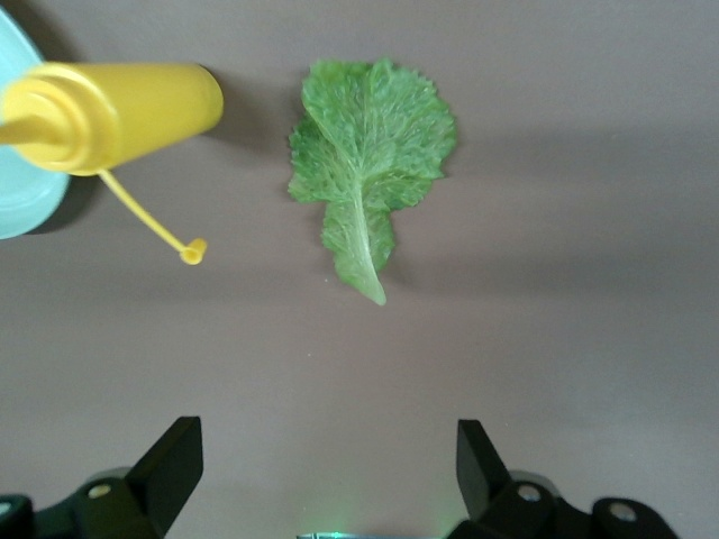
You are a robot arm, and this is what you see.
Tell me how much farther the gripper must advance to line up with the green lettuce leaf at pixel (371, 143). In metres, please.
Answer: 0.155 metres
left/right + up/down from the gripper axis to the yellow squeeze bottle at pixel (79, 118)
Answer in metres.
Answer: 0.107 metres to the left, then 0.121 metres up
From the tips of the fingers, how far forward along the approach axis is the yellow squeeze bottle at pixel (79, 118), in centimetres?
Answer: 3.0 centimetres
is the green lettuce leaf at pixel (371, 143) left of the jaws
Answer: no
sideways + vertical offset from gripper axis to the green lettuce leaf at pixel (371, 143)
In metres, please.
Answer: 0.018 metres to the right, then 0.132 metres up
